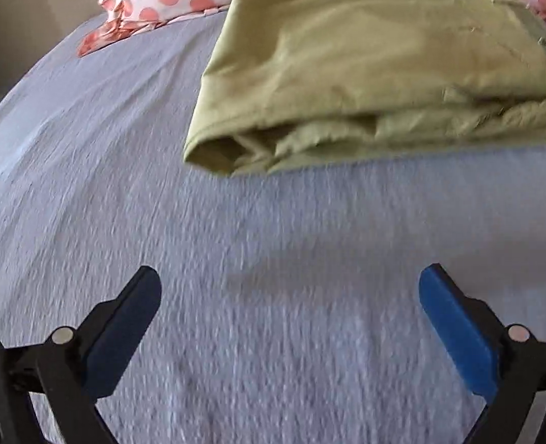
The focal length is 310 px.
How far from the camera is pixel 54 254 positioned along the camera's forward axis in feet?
0.470

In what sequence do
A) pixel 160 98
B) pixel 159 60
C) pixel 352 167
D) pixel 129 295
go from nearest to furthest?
1. pixel 129 295
2. pixel 352 167
3. pixel 160 98
4. pixel 159 60

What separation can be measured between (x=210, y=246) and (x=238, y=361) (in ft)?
0.170

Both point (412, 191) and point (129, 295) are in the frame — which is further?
point (412, 191)

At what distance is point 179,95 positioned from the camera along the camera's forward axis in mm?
208

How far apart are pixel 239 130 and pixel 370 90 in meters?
0.062

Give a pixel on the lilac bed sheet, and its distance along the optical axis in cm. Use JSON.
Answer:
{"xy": [267, 282], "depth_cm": 12.5}

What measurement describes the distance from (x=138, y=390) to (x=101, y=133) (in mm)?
174

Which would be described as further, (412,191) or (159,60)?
(159,60)

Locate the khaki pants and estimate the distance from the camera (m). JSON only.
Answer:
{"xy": [395, 74], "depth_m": 0.136}

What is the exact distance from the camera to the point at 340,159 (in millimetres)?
150

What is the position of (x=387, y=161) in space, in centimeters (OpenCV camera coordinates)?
(5.9, -3.0, 15.0)

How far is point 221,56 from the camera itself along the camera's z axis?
192mm

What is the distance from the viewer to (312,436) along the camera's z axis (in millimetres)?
91

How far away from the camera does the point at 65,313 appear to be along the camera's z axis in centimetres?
12.4

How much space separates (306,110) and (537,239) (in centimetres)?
13.0

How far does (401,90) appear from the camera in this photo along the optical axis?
12.5 centimetres

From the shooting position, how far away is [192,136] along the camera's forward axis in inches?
5.49

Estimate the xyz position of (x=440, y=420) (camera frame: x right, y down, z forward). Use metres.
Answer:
(0.058, 0.075, 0.085)
